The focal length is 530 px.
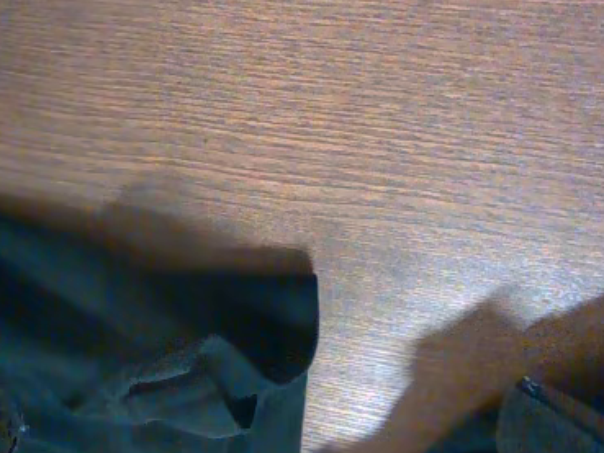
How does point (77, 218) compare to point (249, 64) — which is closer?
point (249, 64)

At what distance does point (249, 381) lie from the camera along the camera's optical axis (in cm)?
24.8

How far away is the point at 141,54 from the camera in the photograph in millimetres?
252

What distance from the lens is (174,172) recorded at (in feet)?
0.860

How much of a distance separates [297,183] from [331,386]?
106 millimetres

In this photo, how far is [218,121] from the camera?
256mm

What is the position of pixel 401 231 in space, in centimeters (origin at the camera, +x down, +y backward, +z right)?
(0.2, -25.8, 4.7)

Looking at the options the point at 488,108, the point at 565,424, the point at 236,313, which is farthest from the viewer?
the point at 236,313

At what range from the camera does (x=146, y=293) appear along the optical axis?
26.6cm

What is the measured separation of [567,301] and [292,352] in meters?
0.130

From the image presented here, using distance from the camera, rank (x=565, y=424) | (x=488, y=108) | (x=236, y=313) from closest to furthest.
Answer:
(x=565, y=424)
(x=488, y=108)
(x=236, y=313)

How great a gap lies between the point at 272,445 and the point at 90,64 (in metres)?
0.215

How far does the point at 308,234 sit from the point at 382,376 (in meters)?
0.081

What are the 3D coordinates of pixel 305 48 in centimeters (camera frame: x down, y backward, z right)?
(-8.3, -24.5, 0.1)

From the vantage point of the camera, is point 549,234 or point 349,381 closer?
point 549,234

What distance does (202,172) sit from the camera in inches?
10.27

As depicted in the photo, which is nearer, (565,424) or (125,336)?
(565,424)

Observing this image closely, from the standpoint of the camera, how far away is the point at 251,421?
0.260m

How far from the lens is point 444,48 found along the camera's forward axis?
0.790 ft

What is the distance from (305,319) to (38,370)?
13.7 centimetres

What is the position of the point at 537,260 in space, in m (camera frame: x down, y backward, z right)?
(0.016, -0.255, 0.108)

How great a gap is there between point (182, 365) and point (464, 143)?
0.538 ft

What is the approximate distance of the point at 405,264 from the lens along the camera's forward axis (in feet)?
0.856
